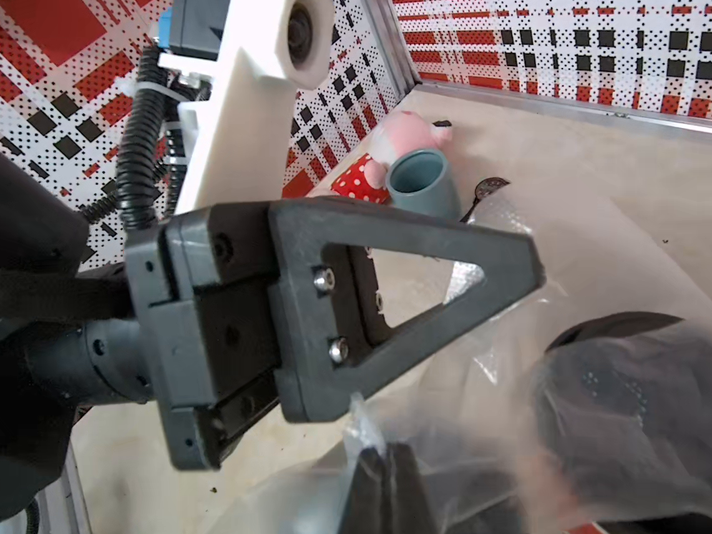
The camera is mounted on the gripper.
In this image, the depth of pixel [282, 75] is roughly 13.7 cm.
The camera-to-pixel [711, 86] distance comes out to 44.6 cm.
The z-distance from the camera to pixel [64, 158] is 52.9 cm.
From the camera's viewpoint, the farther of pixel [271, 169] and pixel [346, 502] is pixel [271, 169].
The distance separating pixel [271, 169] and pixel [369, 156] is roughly 39.4 cm.
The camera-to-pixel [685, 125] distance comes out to 46.8 cm.
